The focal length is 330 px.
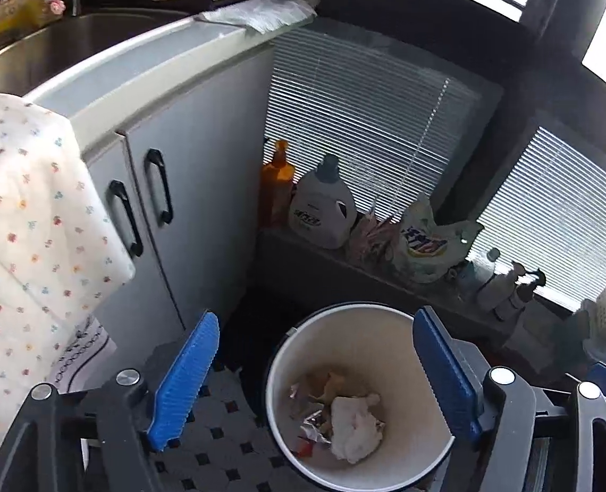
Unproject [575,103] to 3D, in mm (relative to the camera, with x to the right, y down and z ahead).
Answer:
(528, -267, 420)

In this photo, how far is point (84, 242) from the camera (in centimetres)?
24.3

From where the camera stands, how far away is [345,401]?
503 millimetres

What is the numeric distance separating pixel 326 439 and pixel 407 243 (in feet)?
1.53

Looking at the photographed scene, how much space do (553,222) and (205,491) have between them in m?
1.20

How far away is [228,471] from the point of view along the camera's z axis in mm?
787

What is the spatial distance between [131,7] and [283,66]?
1.205ft

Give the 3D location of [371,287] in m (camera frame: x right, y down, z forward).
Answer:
(0.182, 0.110, 0.853)

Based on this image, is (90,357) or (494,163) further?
(494,163)

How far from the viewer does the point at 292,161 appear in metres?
0.82

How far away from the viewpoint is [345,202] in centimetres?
76.1

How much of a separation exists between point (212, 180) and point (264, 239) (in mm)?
383

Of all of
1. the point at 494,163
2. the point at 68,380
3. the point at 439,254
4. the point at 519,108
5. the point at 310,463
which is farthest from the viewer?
the point at 439,254

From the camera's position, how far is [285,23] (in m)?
0.41

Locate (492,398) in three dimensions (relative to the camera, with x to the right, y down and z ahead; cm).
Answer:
(4.7, 3.9, 6.6)

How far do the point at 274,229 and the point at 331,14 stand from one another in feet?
1.78

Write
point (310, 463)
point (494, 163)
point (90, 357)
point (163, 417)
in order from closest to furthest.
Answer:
1. point (163, 417)
2. point (90, 357)
3. point (310, 463)
4. point (494, 163)

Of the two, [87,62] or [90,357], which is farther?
[90,357]

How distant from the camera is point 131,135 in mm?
290

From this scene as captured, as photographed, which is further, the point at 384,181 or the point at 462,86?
the point at 384,181

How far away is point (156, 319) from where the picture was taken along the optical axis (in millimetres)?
522

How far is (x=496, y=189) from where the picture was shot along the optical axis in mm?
647

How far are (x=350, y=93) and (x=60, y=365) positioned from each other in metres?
0.70
